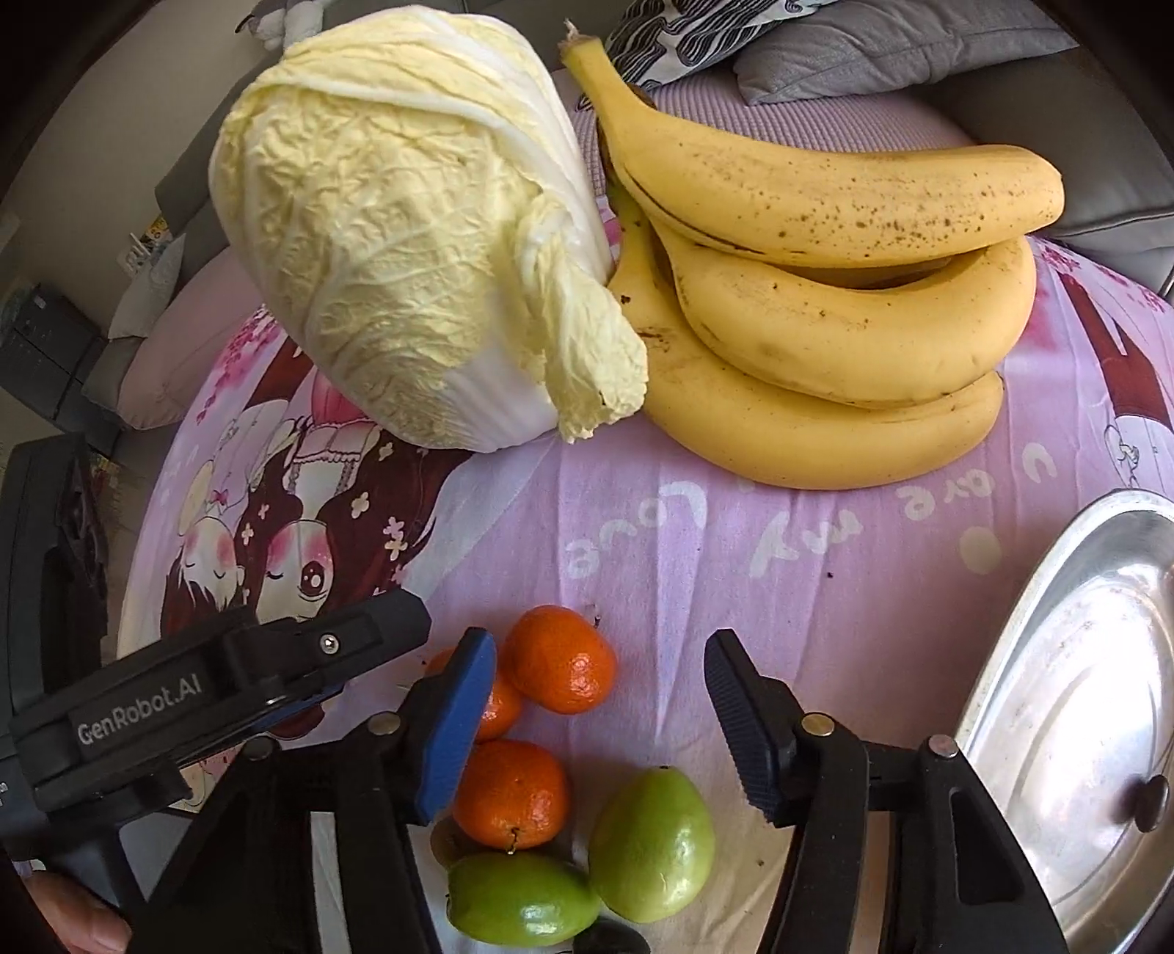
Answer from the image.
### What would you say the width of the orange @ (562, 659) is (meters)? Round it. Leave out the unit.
0.04

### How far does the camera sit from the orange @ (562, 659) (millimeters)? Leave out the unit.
125

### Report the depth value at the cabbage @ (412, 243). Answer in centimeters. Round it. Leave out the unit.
7

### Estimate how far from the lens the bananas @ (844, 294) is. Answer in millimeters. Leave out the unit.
104

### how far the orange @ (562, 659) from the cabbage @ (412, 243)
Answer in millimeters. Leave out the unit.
112

